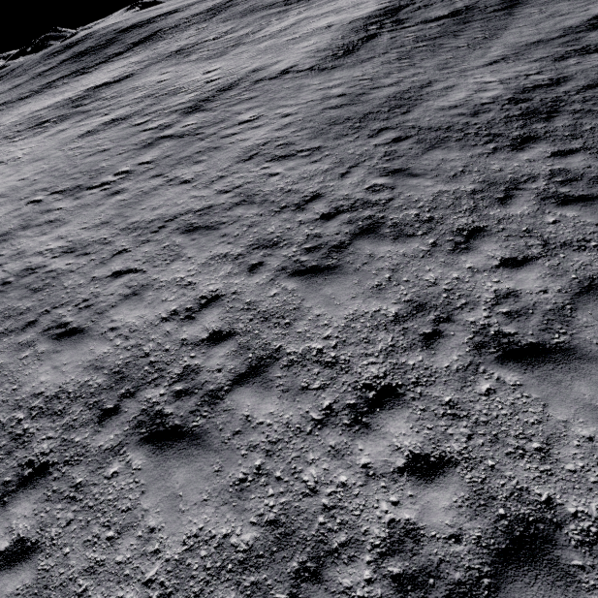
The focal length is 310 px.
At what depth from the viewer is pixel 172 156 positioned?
1328 centimetres

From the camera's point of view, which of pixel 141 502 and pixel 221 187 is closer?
pixel 141 502

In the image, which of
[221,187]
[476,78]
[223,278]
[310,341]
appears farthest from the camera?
[476,78]

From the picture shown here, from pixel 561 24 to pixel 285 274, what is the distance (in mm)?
16395

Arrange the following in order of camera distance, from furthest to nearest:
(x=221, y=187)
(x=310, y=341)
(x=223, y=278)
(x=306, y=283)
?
(x=221, y=187) > (x=223, y=278) > (x=306, y=283) > (x=310, y=341)

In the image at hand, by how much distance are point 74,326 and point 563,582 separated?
9.26 m

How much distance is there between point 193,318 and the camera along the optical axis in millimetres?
6641

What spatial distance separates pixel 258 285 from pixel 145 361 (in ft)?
9.01

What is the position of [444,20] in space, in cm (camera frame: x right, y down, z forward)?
(772, -1482, 1651)

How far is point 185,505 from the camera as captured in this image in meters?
4.36

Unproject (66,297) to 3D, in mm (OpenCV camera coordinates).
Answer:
(-6122, -55, 8055)

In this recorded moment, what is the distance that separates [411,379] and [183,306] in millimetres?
4935

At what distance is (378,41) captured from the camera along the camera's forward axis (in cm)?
1695

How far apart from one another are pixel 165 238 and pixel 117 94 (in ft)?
87.5

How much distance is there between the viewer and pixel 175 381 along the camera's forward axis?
571 centimetres

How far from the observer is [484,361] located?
4.83 metres

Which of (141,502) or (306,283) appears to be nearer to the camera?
(141,502)

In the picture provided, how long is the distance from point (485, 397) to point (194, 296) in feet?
19.3

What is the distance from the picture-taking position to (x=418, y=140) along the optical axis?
30.9ft

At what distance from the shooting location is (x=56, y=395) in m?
6.02

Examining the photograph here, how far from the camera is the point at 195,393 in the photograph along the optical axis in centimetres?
547

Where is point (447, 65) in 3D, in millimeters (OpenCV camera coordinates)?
(6153, -9726, 12922)

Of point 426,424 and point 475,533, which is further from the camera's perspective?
point 426,424
